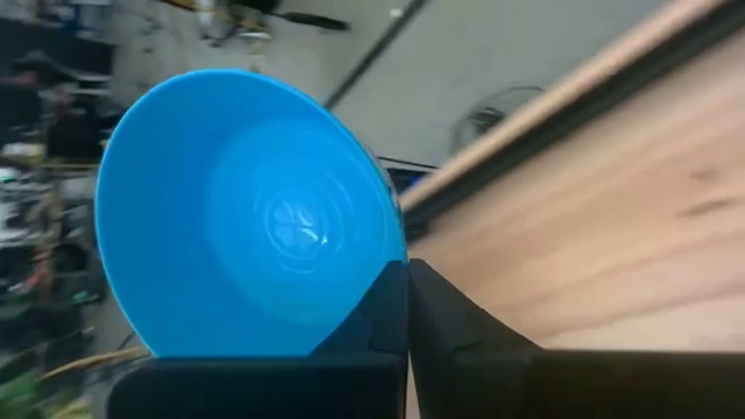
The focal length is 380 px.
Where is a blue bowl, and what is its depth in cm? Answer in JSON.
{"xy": [249, 232], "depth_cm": 16.4}
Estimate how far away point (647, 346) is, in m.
0.246
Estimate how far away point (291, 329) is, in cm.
15.8
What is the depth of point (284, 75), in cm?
214.3
